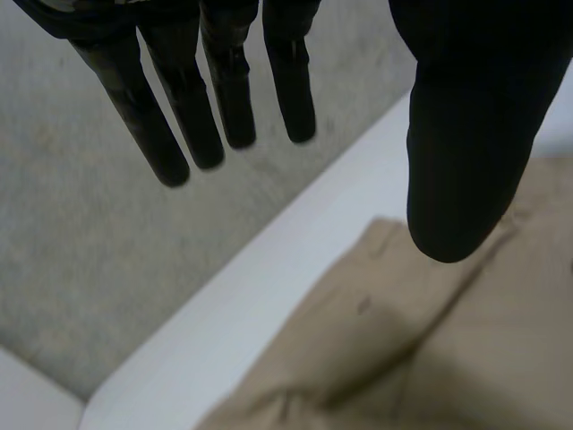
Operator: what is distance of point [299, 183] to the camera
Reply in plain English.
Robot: 81.2 cm, roughly.
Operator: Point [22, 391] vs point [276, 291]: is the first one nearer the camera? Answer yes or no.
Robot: No.
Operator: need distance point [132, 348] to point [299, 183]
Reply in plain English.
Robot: Estimated: 50.6 cm.
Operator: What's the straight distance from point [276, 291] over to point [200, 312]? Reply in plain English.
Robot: Estimated: 21.0 cm.
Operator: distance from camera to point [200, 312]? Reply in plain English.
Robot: The camera is 66.0 cm from point [200, 312].
